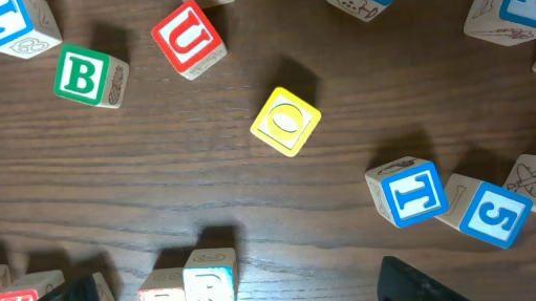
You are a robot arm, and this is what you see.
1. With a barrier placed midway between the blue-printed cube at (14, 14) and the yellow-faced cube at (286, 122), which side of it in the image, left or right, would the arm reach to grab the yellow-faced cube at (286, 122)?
right
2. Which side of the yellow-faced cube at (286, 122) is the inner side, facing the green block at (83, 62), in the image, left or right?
left
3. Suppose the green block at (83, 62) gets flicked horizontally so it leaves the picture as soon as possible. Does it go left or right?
left
